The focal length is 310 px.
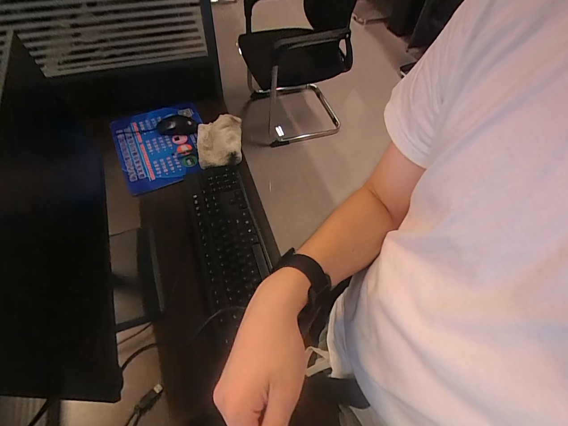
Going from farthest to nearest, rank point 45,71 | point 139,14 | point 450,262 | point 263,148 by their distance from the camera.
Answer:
1. point 263,148
2. point 45,71
3. point 139,14
4. point 450,262

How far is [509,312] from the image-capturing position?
18.9 cm

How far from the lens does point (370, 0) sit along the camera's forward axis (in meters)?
1.98

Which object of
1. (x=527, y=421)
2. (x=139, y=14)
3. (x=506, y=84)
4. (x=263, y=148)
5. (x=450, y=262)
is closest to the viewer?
(x=527, y=421)

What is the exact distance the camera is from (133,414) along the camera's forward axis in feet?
1.66

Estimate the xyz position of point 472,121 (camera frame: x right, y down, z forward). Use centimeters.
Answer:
(13.2, -6.5, 21.6)

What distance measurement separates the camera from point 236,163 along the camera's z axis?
0.82 metres

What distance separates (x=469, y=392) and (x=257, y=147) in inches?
64.85

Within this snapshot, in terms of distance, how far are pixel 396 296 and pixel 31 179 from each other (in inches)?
26.84

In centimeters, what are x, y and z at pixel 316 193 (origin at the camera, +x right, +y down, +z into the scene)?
(19.5, -11.5, 182.3)

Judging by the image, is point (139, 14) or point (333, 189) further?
point (333, 189)

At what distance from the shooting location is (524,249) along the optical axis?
182 millimetres

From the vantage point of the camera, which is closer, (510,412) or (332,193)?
(510,412)

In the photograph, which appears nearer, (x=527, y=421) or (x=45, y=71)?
(x=527, y=421)

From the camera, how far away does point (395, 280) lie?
0.31m

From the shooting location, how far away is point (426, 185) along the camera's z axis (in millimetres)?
262

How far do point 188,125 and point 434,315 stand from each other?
813 millimetres

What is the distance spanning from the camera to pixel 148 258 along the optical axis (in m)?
0.67

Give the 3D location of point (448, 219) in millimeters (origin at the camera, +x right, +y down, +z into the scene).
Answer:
(124, 5, 231)

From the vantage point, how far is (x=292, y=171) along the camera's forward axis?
178.9 centimetres

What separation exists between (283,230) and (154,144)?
93.0cm

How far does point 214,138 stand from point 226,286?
1.325 feet

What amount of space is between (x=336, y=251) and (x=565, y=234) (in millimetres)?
198
